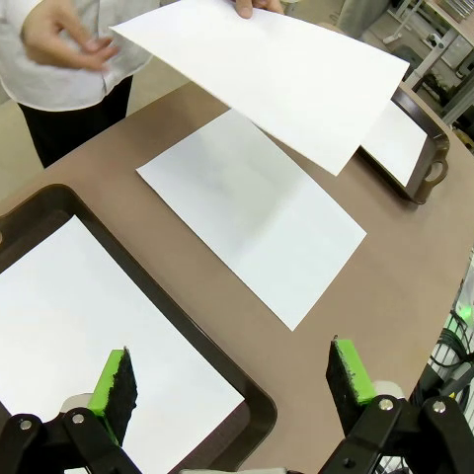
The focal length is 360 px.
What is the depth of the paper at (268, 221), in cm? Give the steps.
Actual size ≈ 29.4 cm
Opposite edges: (186, 138), (330, 283)
Size in the image = √((330 - 186)² + (283 - 138)²) = 204 px
Depth = focal length · actual size / size in the image = 360 · 29.4 / 204 = 51.9 cm
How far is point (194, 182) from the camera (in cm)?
48.5
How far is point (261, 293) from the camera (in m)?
0.448
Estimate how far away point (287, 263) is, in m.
0.474
